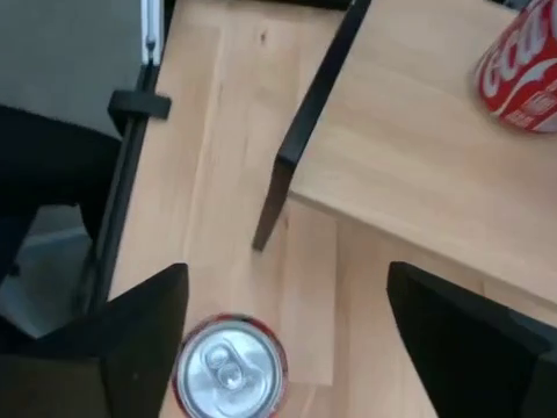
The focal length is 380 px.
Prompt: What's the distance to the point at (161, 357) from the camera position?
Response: 8.2 centimeters

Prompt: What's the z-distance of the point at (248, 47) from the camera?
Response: 42.4 centimeters

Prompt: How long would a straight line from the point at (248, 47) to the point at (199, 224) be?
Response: 21.7 centimeters

